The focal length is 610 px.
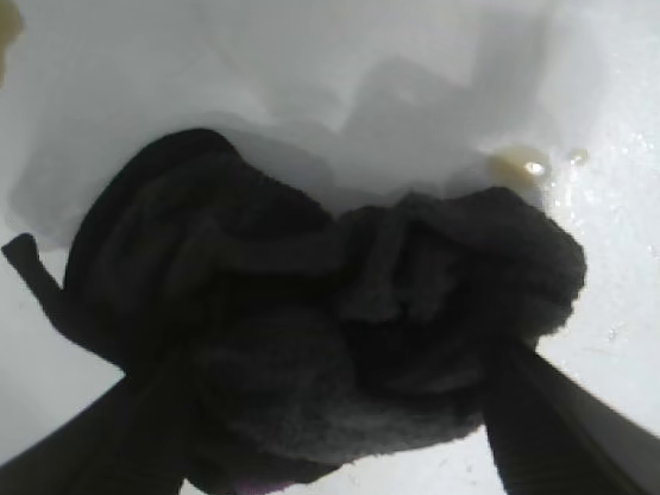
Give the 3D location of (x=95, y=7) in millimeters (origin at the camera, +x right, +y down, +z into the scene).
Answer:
(-50, -51, 130)

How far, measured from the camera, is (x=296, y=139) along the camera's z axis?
0.460 ft

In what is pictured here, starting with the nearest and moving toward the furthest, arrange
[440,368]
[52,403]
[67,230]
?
[440,368]
[67,230]
[52,403]

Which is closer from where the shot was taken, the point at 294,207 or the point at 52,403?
the point at 294,207

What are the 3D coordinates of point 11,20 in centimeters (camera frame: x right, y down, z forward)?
(-6.9, -4.9, 13.3)

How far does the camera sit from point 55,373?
177 millimetres

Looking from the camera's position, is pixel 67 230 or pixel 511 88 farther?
pixel 67 230

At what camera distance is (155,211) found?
0.444 ft

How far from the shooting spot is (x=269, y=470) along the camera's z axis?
5.44 inches

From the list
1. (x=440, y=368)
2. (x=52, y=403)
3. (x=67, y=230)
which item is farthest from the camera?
(x=52, y=403)

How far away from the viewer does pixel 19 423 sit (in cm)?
18.7

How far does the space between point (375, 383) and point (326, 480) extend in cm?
7.8

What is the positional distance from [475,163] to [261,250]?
0.175ft

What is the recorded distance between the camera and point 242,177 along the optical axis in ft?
0.432

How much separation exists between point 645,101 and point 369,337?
0.077 meters

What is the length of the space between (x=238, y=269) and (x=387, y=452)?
2.05 inches

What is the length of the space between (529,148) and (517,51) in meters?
0.022

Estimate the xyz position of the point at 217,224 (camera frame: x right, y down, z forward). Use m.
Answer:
(-0.024, -0.005, 0.131)

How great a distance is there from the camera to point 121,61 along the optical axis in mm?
135

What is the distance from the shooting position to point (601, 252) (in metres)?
0.148

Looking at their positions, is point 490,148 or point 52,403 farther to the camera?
point 52,403

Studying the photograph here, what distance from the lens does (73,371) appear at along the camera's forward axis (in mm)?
177

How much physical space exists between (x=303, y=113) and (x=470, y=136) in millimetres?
38
